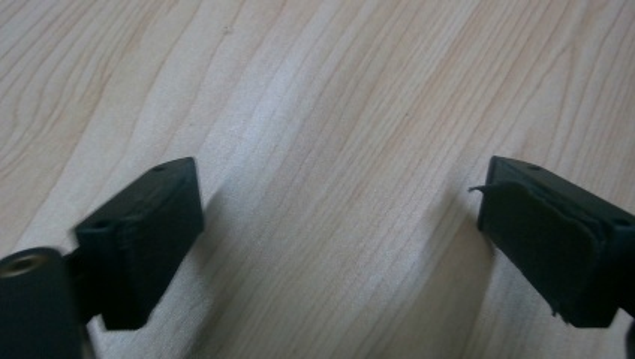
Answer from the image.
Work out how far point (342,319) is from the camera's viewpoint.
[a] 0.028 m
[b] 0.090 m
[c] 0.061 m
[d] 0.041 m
b
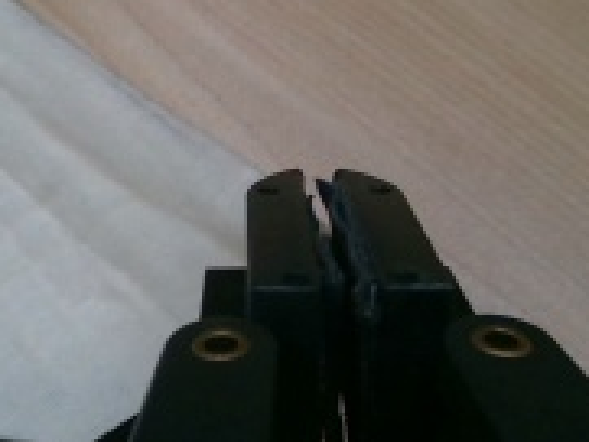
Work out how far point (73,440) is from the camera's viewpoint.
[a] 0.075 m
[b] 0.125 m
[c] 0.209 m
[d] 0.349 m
b
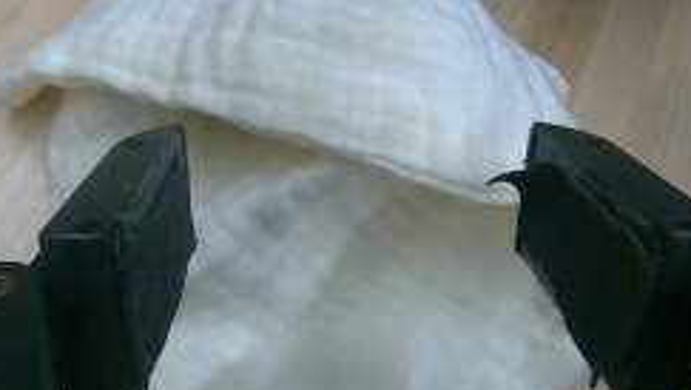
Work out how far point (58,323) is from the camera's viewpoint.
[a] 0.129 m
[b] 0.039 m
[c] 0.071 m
c
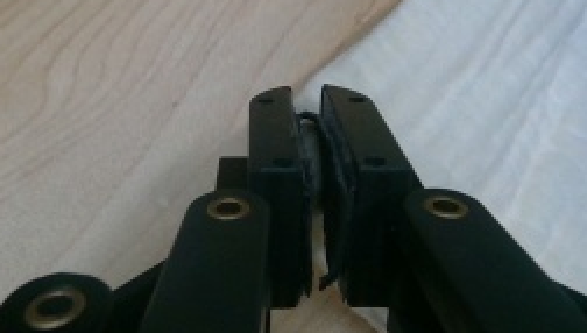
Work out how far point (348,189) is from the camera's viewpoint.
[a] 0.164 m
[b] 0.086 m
b
